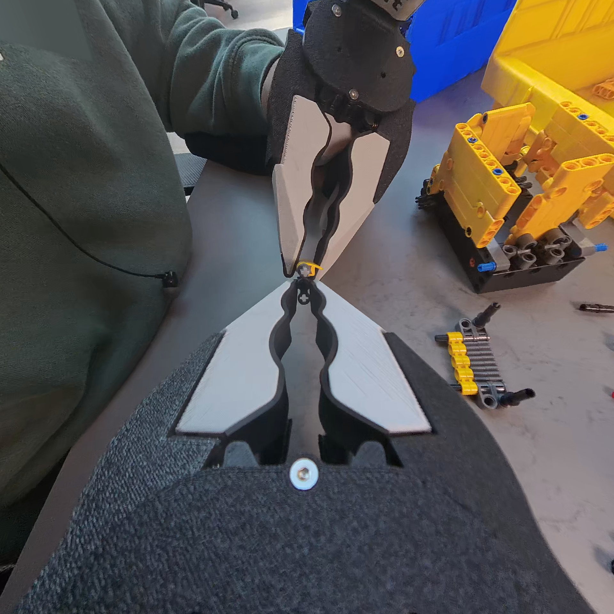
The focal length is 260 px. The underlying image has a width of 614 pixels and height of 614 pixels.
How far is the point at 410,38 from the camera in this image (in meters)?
0.240

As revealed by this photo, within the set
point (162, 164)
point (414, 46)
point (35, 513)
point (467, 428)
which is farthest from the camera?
point (414, 46)

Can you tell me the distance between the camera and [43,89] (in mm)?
155

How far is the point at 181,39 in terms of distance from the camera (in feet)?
0.848

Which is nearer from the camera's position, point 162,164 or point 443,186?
point 443,186

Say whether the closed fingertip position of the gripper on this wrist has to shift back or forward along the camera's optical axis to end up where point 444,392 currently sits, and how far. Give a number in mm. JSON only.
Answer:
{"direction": "back", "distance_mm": 80}

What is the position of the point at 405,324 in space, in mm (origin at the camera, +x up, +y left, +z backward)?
(-12, -71, -184)

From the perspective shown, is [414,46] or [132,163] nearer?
[132,163]

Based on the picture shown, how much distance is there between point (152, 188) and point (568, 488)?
334 millimetres

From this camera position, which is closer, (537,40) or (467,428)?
(467,428)

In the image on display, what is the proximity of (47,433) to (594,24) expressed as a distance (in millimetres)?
541

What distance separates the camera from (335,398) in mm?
71

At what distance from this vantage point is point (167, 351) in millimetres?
200

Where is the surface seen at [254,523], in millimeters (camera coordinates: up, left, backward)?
(-38, 9, -45)

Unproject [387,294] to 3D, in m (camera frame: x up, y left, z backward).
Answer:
(0.010, -0.061, -0.197)

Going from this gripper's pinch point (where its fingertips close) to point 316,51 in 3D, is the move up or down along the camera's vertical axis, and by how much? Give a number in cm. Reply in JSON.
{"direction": "up", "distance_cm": 12.9}

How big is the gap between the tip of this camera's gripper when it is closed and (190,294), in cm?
12.4

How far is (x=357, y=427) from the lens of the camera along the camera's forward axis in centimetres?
6.7

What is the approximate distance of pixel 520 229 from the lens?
156 millimetres

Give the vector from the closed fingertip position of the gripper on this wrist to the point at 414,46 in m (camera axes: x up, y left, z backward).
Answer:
(0.238, -0.105, -0.097)

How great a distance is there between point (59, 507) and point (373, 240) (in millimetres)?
285

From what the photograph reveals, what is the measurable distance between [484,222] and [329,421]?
15.1 centimetres

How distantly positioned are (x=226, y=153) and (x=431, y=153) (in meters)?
0.225

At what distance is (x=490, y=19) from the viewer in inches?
10.75

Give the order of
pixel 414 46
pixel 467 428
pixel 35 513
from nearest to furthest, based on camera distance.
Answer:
pixel 467 428
pixel 35 513
pixel 414 46

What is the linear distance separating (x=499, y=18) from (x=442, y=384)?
427mm

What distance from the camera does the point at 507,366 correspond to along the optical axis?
0.161m
